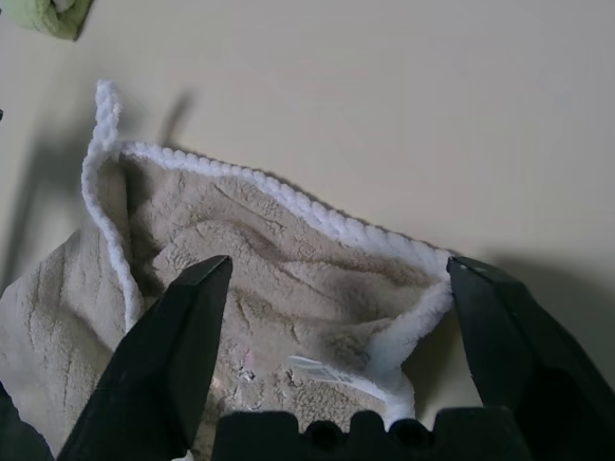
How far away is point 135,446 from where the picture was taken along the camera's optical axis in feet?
0.236

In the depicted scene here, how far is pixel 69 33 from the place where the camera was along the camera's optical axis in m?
0.373

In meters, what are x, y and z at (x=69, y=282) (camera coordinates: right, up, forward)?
(-0.148, -0.033, 0.253)

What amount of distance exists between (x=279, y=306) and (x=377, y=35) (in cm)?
12.5

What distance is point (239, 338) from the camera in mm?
178

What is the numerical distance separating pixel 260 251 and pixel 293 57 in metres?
0.099

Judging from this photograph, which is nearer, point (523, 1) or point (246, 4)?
point (523, 1)

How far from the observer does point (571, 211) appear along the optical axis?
0.423ft

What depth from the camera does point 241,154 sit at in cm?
21.5

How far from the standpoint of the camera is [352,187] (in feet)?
0.574

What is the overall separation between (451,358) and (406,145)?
0.265 feet

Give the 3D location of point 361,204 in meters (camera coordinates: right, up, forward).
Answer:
(0.022, 0.010, 0.171)

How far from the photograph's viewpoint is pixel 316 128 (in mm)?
191

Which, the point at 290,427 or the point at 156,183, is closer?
the point at 290,427

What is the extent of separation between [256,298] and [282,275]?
0.058ft

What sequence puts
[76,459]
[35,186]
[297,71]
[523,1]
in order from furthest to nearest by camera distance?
[35,186], [297,71], [523,1], [76,459]

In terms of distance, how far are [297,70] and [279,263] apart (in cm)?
9.6

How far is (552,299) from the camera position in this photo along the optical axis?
0.127 metres

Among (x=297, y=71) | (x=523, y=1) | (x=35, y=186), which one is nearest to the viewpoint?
(x=523, y=1)

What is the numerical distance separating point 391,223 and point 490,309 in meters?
0.067

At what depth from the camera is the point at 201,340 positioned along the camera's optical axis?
0.317ft

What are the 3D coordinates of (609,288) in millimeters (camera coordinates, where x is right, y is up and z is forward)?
(86, -17, 120)

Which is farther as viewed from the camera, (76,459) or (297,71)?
(297,71)
